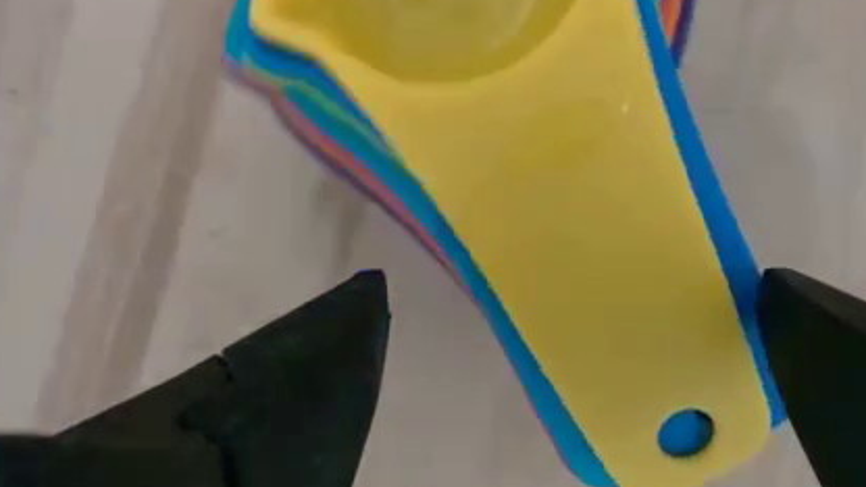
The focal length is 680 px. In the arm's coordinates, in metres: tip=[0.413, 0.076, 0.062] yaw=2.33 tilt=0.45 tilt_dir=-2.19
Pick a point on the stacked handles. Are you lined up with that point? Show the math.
Stacked handles: at (640, 325)
Spot straight below the gripper: (570, 297)
Gap right in the picture ≈ 0.010 m
Gap up in the picture ≈ -0.004 m
Picture right, in the arm's axes = (cos(yaw), sin(yaw)) = (cos(2.33), sin(2.33)) = (-0.688, 0.725)
Picture up, in the arm's axes = (-sin(yaw), cos(yaw)) = (-0.725, -0.688)
Move = gap right · picture right + gap up · picture up = 0.010 · (-0.688, 0.725) + (-0.004) · (-0.725, -0.688) = (-0.004, 0.010) m
New position = tip + move = (0.413, 0.076) + (-0.004, 0.010) = (0.409, 0.086) m
Distance to move = √((-0.004)² + 0.010²) = 0.011 m
Lined up (within 0.02 m)? 0.011 < 0.02, so yes
